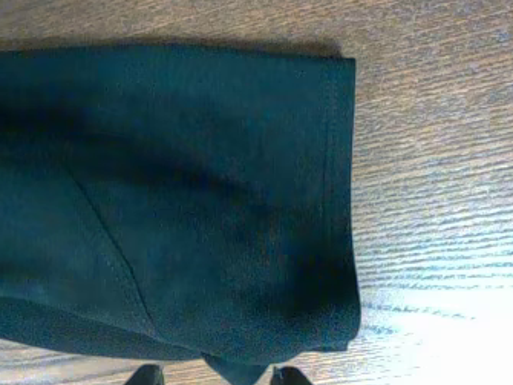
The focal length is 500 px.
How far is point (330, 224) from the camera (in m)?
0.209
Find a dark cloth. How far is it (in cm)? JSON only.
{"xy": [78, 201], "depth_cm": 21.1}
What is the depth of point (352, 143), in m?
0.204
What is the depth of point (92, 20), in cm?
21.3
